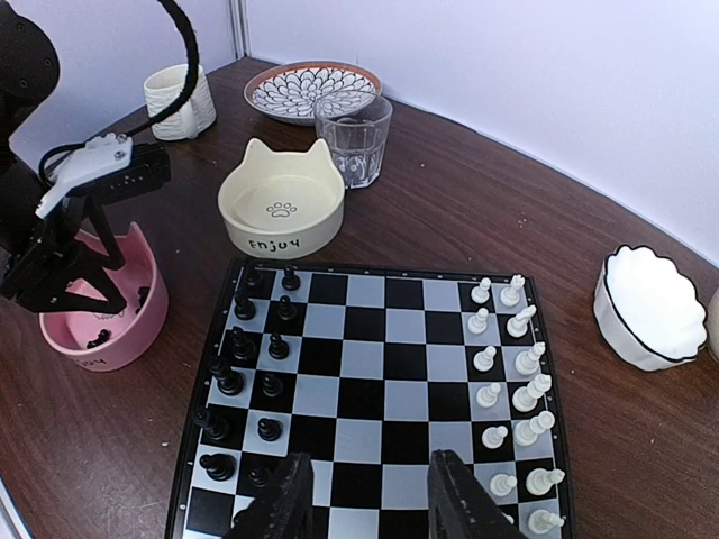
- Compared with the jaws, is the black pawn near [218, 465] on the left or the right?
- Left.
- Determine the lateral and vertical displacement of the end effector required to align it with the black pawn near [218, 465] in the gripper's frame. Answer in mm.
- 97 millimeters left; 116 millimeters down.
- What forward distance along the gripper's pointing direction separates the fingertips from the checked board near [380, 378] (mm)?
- About 153 millimeters.
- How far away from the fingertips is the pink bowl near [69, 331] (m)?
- About 0.335 meters.
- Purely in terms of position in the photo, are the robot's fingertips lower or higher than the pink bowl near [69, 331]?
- Lower.
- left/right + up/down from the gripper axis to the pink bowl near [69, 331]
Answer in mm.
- 279 millimeters left; 81 millimeters down.
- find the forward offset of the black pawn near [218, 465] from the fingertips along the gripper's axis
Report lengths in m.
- About 0.080 meters.
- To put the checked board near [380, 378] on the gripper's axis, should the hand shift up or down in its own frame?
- Down.
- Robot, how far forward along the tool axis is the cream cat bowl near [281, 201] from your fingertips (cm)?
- About 32.8 centimeters.
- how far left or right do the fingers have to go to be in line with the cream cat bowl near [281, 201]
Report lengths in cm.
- 9.2 centimeters left.
